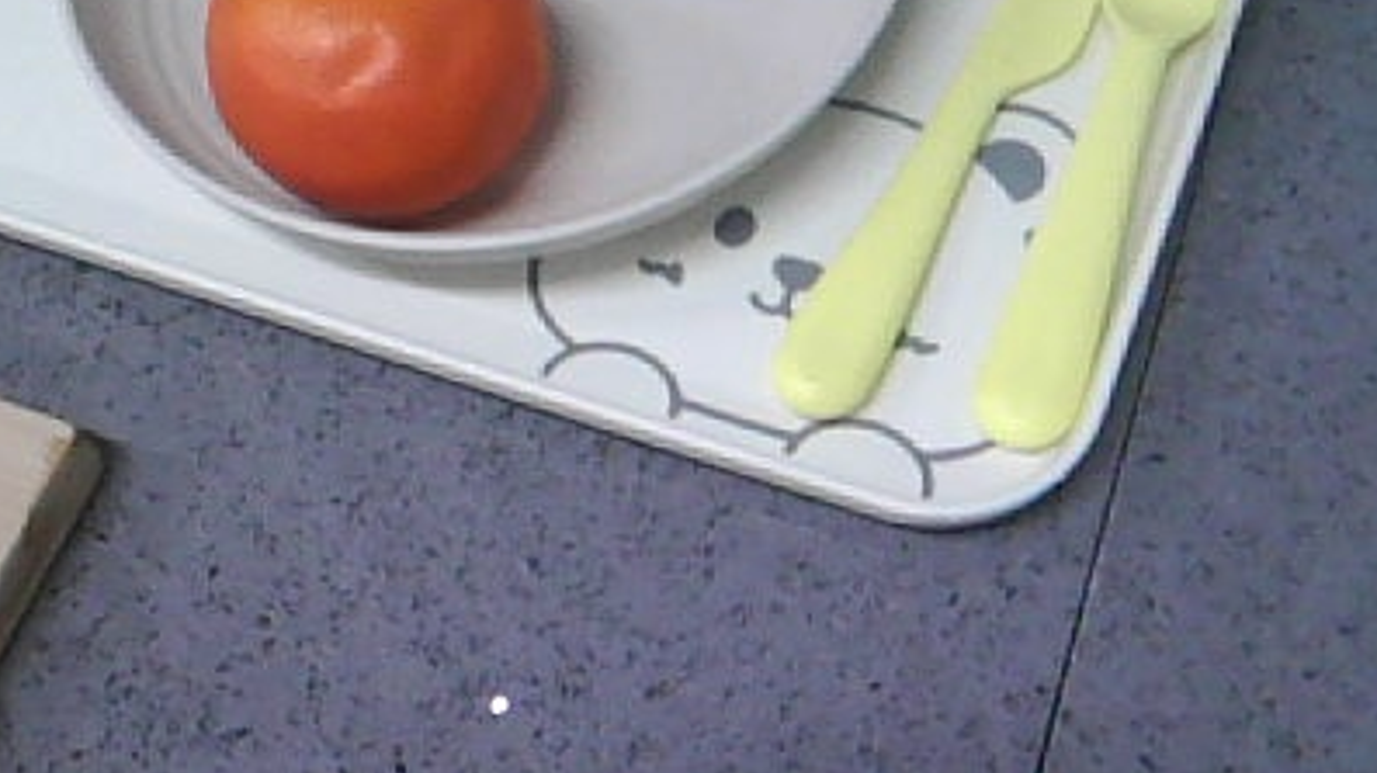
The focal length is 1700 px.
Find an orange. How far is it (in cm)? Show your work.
Position in the image: (379, 50)
Edges: (206, 48), (549, 48)
Size in pixels = 549 - 206 = 343 px
Actual size ~ 7.1 cm
Distance from the camera = focal length * actual size / size in pixels = 1700 * 7.1 / 343 = 35.2 cm
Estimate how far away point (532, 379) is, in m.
0.363
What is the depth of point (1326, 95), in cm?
39.0
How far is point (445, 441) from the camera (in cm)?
37.0
